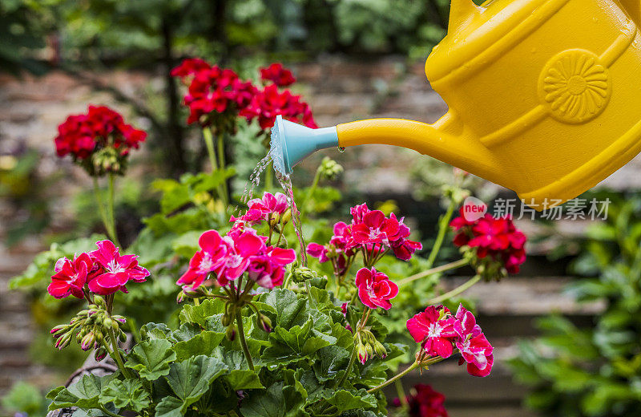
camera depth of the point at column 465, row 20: 635 mm
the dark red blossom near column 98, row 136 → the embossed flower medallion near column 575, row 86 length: 549 mm
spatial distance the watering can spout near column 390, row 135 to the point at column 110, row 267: 253 mm
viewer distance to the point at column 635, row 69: 627 mm
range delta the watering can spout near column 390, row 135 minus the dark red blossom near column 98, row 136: -257 mm
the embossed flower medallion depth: 621 mm
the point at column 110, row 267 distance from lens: 626 mm
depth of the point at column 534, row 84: 622 mm
